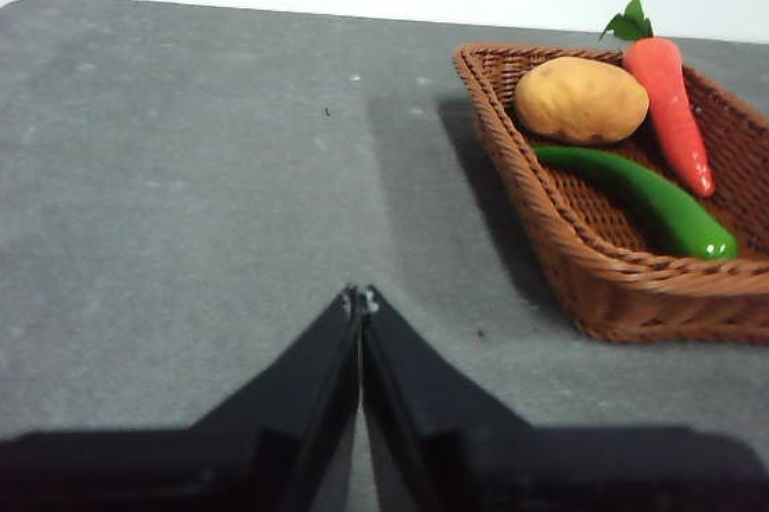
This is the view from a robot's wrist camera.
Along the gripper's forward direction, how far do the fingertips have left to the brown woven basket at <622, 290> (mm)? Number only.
120
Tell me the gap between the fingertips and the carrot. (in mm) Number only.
415
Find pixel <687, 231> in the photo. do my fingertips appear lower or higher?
lower
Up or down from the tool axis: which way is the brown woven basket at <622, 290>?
down
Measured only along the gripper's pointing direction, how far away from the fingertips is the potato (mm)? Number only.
317
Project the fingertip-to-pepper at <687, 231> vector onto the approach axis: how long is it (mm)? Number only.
185
